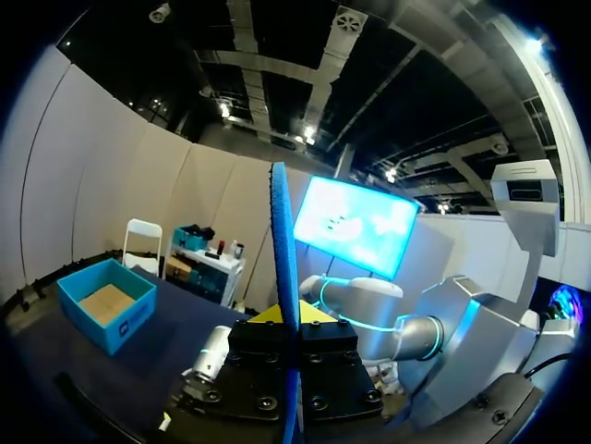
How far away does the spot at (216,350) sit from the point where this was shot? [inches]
17.4
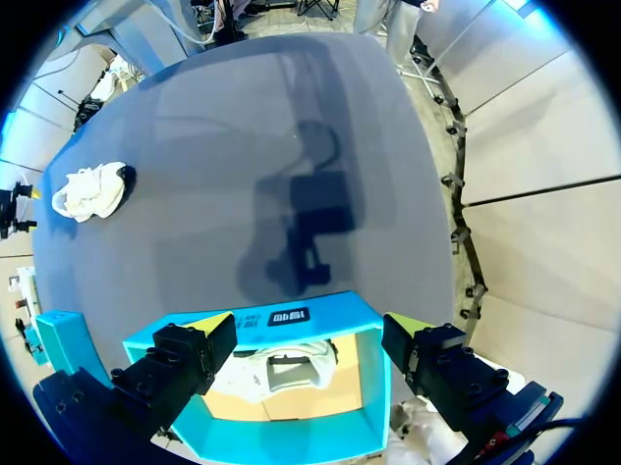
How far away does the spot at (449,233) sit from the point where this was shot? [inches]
14.4
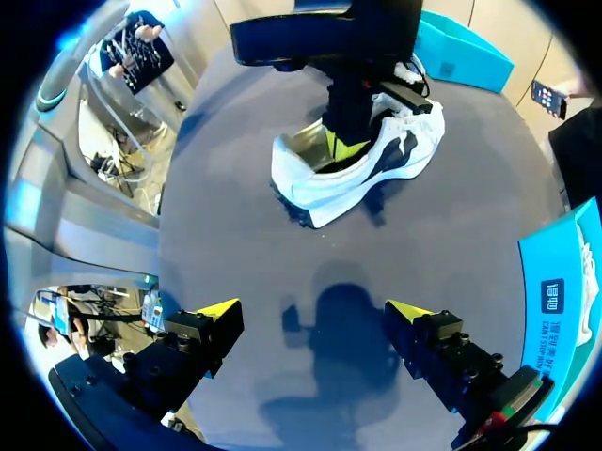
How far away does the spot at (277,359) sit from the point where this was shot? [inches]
8.7
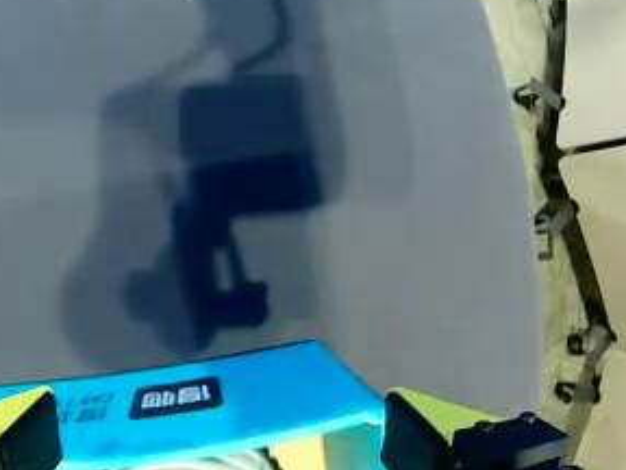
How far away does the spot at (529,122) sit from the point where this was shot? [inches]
52.4
